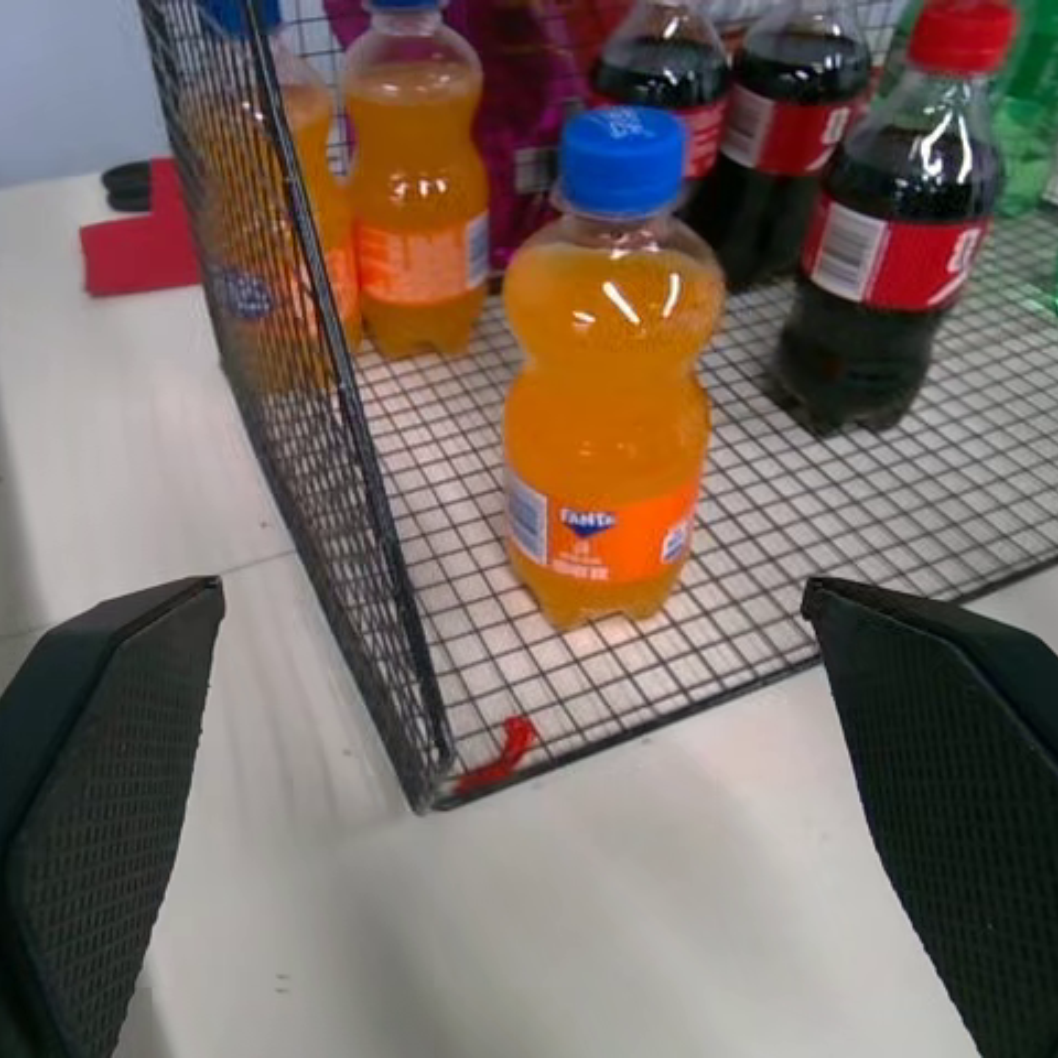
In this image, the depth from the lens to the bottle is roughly 235 millimetres.
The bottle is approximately 49 millimetres in width.
